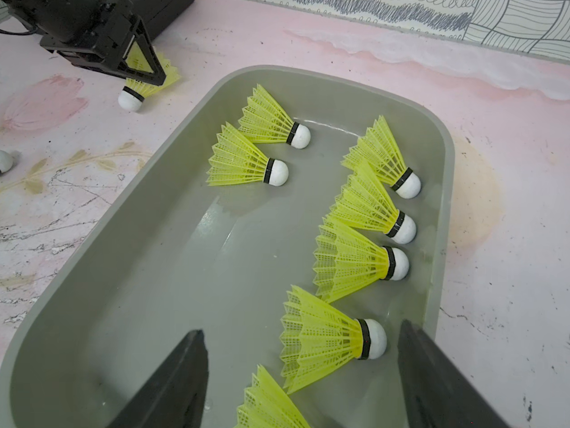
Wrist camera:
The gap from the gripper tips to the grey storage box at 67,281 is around 21.4 cm.
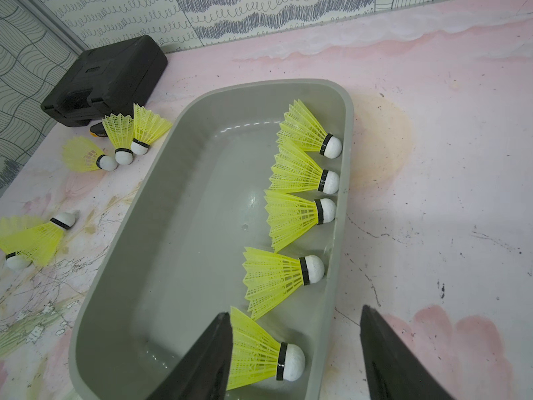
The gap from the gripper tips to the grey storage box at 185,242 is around 25.7 cm.
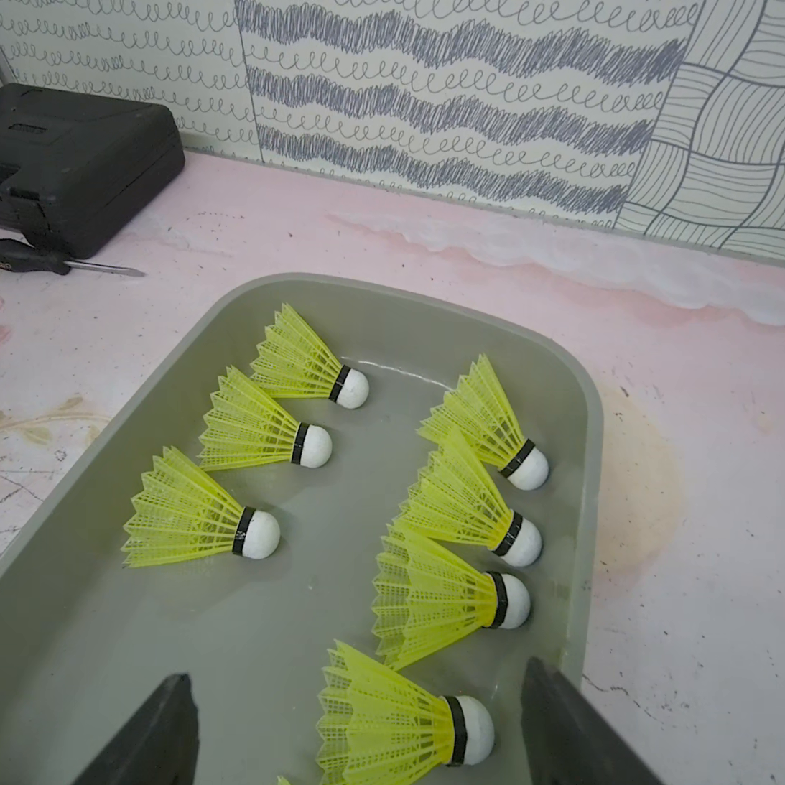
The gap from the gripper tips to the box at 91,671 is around 22.6 cm.
